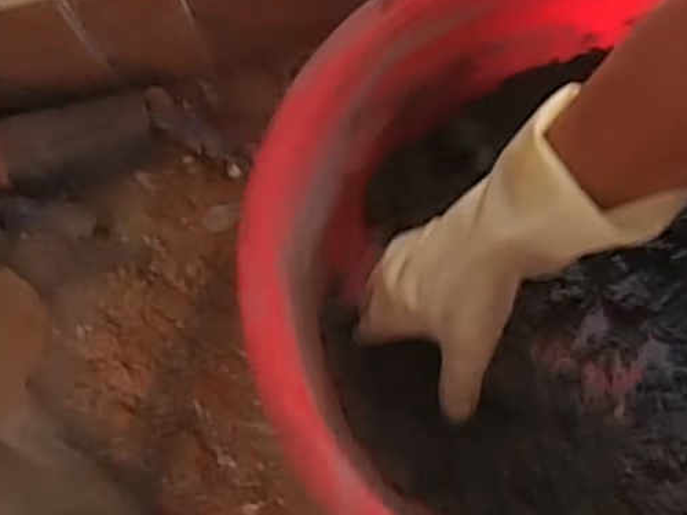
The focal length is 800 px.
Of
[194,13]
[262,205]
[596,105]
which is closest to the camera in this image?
[596,105]

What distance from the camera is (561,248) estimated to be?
1.397ft

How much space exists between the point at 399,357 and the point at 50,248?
11.32 inches

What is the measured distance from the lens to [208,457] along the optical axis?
1.927ft

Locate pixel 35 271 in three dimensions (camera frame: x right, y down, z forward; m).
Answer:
(-0.238, 0.011, 0.631)

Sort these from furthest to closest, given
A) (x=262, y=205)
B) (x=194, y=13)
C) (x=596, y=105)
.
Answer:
(x=194, y=13), (x=262, y=205), (x=596, y=105)

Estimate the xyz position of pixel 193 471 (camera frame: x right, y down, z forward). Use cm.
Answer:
(-10.7, 15.5, 58.3)

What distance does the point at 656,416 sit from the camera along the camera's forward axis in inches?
23.02

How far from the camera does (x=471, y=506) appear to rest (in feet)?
1.763

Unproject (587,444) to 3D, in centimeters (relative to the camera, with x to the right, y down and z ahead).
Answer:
(17.9, 13.7, 57.6)

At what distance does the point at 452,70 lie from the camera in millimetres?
593

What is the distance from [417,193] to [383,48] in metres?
0.134

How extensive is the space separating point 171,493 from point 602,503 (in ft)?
1.022

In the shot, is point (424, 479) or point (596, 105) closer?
point (596, 105)

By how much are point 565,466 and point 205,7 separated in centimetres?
41.9

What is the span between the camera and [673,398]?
23.00 inches

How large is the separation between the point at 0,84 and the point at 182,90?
0.136 m

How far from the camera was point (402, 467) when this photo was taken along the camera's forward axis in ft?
1.759

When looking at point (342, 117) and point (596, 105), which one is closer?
point (596, 105)

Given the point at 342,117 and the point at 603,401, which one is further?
the point at 603,401

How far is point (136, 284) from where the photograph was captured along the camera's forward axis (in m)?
0.613

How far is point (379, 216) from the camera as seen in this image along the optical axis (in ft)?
2.093

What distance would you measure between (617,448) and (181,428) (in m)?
0.320
